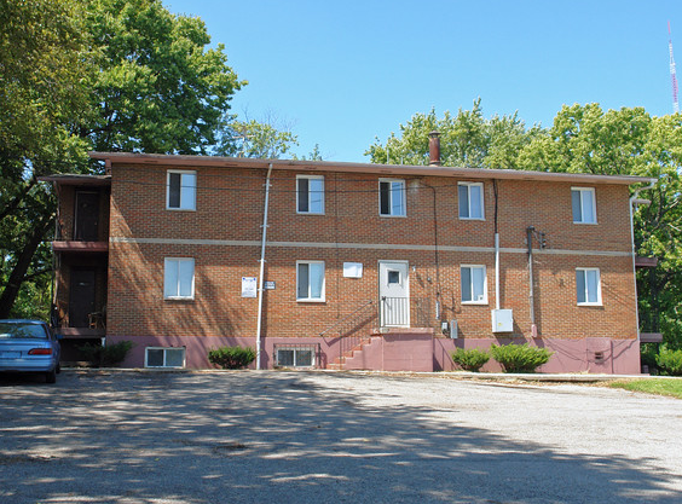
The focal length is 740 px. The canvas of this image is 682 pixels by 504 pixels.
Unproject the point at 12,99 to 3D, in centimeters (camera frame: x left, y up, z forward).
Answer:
(847, 393, 1929)

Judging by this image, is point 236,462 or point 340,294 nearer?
point 236,462

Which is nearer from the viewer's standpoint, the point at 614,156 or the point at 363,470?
the point at 363,470

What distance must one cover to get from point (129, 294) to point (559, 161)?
75.7 ft

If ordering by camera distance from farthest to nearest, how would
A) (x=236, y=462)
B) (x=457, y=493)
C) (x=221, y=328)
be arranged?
1. (x=221, y=328)
2. (x=236, y=462)
3. (x=457, y=493)

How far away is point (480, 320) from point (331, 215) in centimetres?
623

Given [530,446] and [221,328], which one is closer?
[530,446]

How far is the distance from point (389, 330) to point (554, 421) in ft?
38.1

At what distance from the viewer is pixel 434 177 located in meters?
25.7

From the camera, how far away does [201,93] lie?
35935mm

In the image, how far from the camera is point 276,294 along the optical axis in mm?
24046

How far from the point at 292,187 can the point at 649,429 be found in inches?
608

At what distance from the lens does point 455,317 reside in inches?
989

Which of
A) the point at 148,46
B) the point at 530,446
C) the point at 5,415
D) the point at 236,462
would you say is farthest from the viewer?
the point at 148,46

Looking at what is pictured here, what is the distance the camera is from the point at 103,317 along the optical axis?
971 inches

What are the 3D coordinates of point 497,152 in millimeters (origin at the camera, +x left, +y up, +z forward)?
(-10051, 6362, 47498)

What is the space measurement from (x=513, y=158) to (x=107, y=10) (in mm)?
24923

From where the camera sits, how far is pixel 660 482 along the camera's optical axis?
7738 mm

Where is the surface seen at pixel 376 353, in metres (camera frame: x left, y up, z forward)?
(-1.15, -3.26, 23.81)

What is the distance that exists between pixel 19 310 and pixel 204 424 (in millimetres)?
50425

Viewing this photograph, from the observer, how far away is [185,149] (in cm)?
3512

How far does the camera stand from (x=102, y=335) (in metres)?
23.4

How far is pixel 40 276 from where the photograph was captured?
125ft
